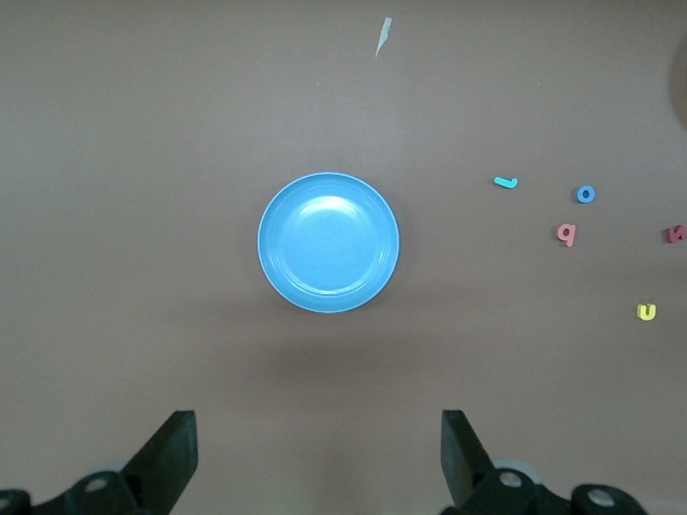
Q: How far does the surface at column 542, row 302 lie from the point of view of this shot?
A: 62.8 cm
Q: Check whether the distance from the camera to the surface at column 306, row 232 is below 130 cm. True or false?
A: True
Q: Please tell me the depth of the surface at column 150, row 290 as seen from the camera.
A: 60.8 cm
Q: Estimate how far from the lens the surface at column 313, row 42 is.
A: 56.4 cm
Q: Let me know the depth of the surface at column 406, row 101.
A: 57.9 cm
Q: Looking at this photo, what's the depth of the surface at column 215, row 232?
A: 59.8 cm
Q: How far does the camera sit from the surface at column 106, row 306?
A: 61.0 cm
